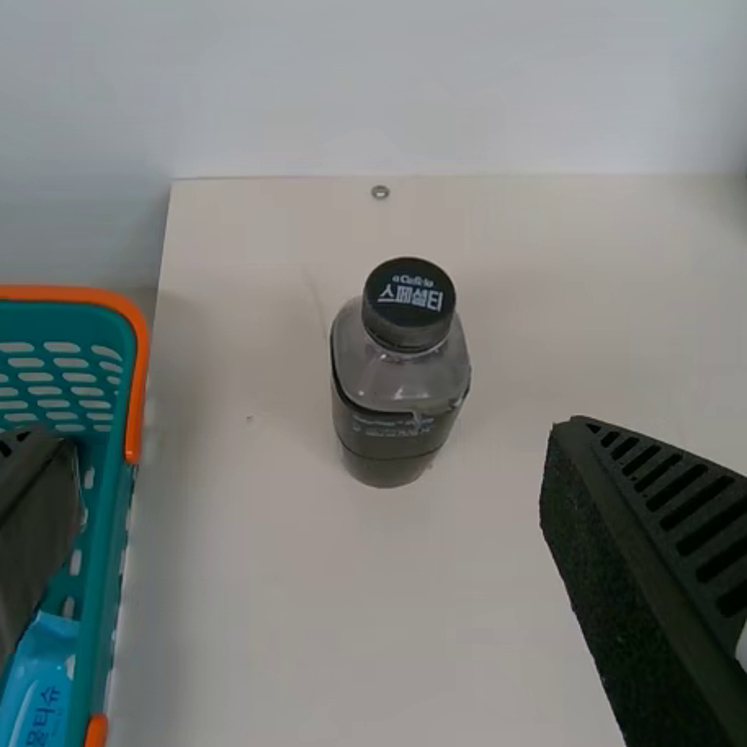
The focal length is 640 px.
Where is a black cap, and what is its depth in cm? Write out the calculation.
Position in the image: (407, 295)
Opposite edges: (399, 349), (417, 258)
Size in pixels = √((417 − 399)² + (349 − 258)²) = 93 px
True size ≈ 4.1 cm
Depth = focal length × true size / size in pixels = 640 × 4.1 / 93 = 28.2 cm
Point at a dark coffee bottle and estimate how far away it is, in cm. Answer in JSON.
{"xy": [396, 342], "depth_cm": 27.1}
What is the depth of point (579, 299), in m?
0.471
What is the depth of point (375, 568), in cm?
37.6
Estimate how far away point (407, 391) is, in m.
0.288
